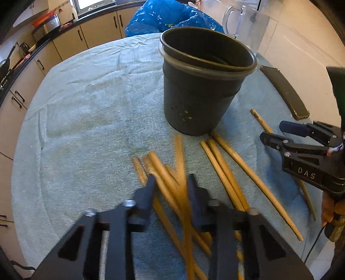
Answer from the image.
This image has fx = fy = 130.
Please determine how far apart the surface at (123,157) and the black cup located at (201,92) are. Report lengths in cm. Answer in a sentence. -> The distance of the surface at (123,157) from the black cup located at (201,92) is about 11 cm.
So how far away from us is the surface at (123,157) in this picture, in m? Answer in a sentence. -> The distance from the camera to the surface at (123,157) is 0.14 m.
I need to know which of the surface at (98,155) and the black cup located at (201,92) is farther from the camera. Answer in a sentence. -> Between the surface at (98,155) and the black cup located at (201,92), the greater distance from the camera belongs to the surface at (98,155).
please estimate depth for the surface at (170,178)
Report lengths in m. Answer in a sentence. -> In this image, the depth of the surface at (170,178) is roughly 0.13 m.
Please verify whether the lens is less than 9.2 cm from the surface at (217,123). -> Nope.
